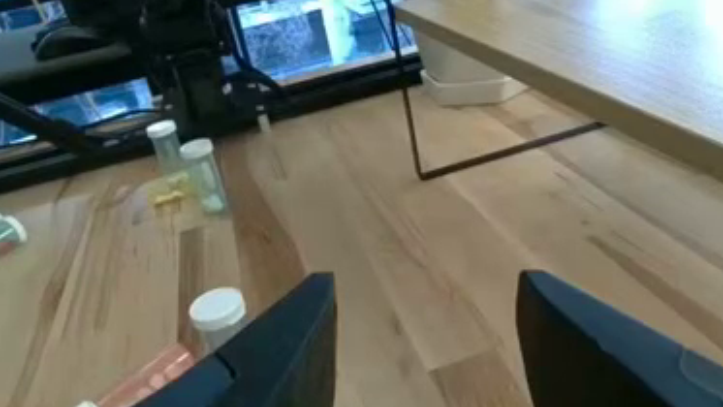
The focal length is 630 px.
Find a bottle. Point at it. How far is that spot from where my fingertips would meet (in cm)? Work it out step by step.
Where the fingertips would meet: pixel (438, 296), depth ≈ 10.9 cm
Bottle: pixel (198, 150), depth ≈ 52.9 cm
Ahead = object depth - fingertip depth = 52.9 - 10.9 = 42.0 cm
Right of the fingertips ≈ -16.1 cm
Down from the fingertips ≈ -5.2 cm
Distance = sqrt(ahead^2 + right^2 + down^2) = sqrt(42.0^2 + (-16.1)^2 + (-5.2)^2) = 45.3 cm
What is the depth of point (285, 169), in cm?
60.1
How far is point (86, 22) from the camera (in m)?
0.50
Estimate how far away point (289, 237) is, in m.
0.48
